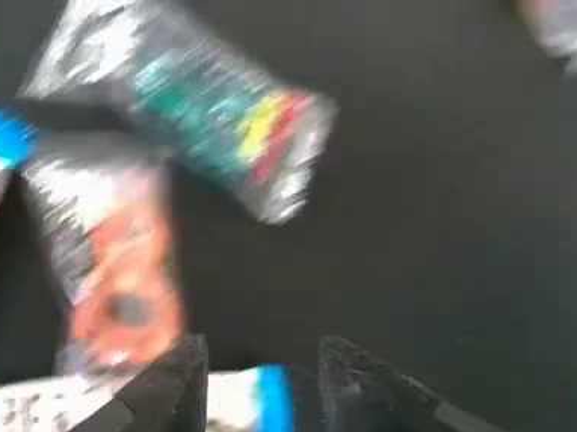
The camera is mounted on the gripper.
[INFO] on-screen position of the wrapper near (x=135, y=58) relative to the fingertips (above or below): above
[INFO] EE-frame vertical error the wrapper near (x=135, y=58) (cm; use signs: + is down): -6.5
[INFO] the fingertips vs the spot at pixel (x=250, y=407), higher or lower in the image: higher
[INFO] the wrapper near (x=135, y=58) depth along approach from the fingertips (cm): 3.7
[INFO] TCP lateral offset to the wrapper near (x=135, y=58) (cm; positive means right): -3.2
